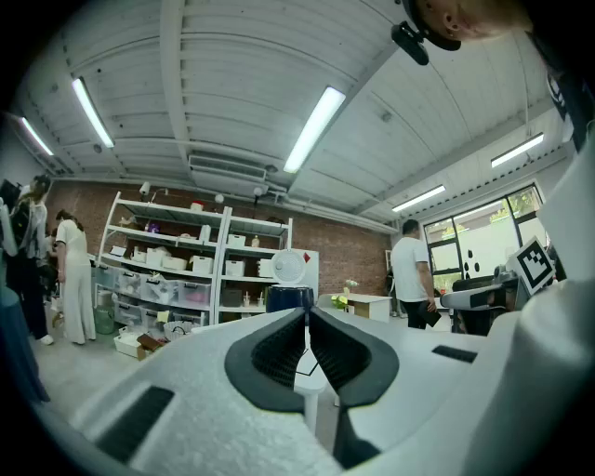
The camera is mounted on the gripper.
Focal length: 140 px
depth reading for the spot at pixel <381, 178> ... 2.39 metres
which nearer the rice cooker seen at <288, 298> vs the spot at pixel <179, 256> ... The rice cooker seen at <288, 298>
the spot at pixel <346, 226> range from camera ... 3.66 metres
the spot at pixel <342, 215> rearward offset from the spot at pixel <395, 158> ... 1.29 metres
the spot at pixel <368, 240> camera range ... 3.91 metres
